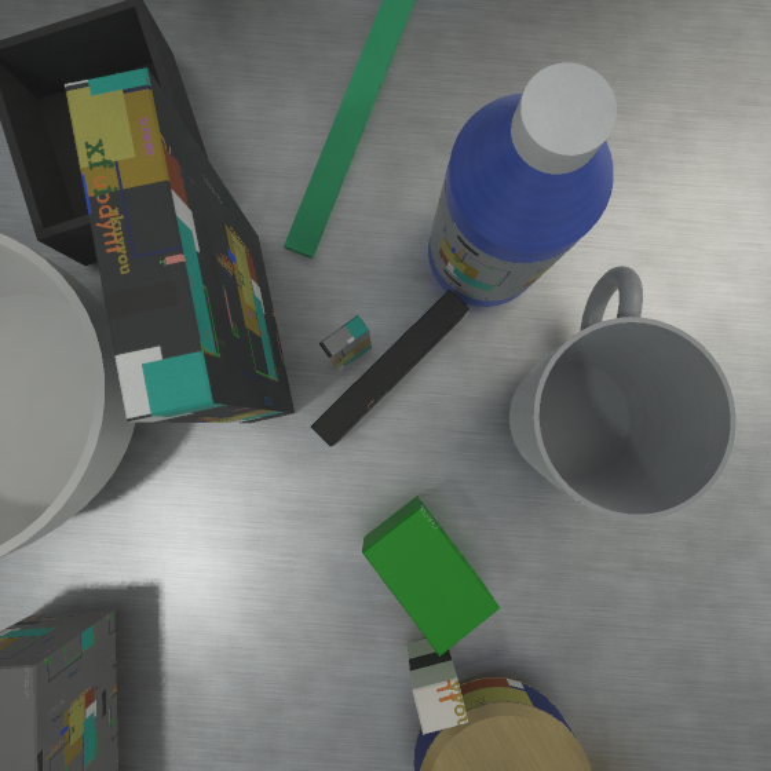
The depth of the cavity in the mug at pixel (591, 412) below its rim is 0.077 meters.
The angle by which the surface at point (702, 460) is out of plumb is 4 degrees.
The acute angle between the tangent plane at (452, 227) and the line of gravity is 0 degrees.
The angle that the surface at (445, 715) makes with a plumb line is 90 degrees.
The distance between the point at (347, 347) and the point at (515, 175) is 0.103 meters.
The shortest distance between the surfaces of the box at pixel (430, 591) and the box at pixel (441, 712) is 0.004 meters.
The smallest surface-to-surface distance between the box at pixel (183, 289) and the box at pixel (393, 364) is 0.014 meters.
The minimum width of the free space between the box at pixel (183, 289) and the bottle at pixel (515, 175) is 0.091 meters.
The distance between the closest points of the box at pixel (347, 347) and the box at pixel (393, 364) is 0.010 meters.
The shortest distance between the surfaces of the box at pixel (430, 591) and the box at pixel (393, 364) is 0.049 meters.
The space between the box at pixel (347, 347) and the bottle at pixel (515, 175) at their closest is 0.052 meters.
